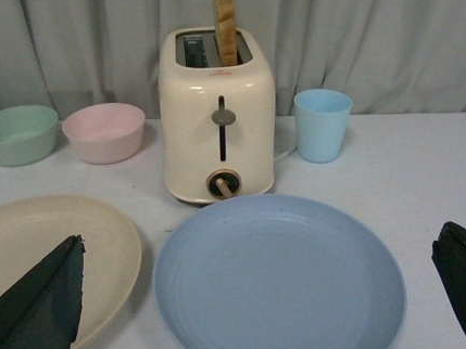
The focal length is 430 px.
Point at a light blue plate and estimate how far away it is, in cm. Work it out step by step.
Pixel: (279, 293)
Edge pixels: (160, 253), (396, 332)
Size in pixels = √((396 - 160)² + (332 - 253)²) = 249 px
Real size ≈ 21.8 cm
Distance = focal length × real size / size in pixels = 430 × 21.8 / 249 = 37.6 cm
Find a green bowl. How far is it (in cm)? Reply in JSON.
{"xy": [4, 128], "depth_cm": 66.7}
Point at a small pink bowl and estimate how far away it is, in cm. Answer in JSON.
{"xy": [93, 128], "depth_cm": 67.4}
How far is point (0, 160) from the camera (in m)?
0.616
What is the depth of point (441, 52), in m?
0.655
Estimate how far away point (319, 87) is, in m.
0.685
